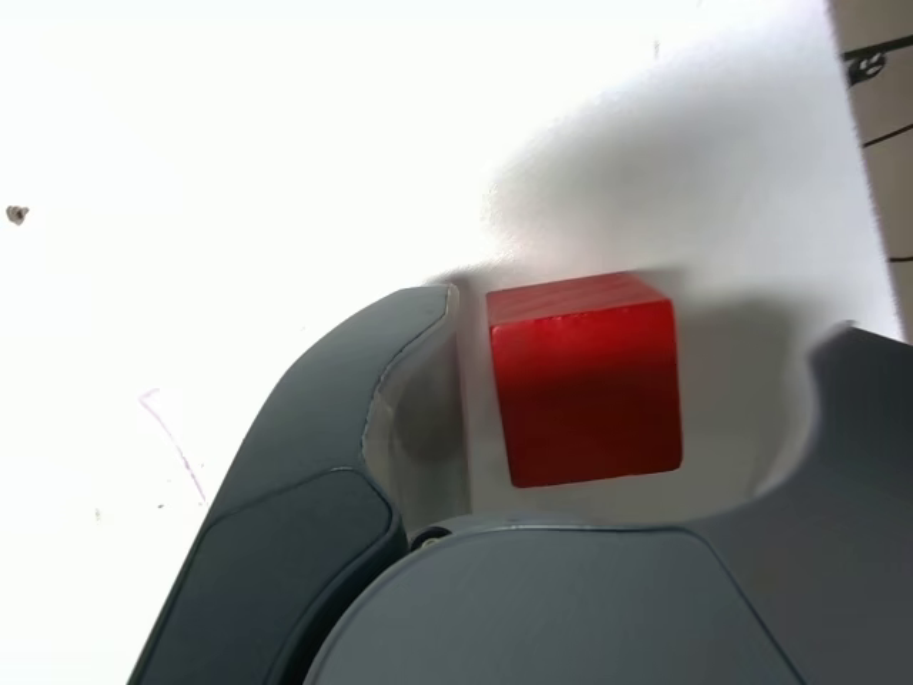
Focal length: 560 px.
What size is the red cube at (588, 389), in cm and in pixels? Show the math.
True size: about 5.0 cm
Edge pixels: (576, 279), (599, 478)
Size in the image = sqrt((599 - 576)^2 + (478 - 279)^2) = 200 px
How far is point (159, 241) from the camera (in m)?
0.157
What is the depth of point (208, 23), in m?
0.142
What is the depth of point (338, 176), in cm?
15.0
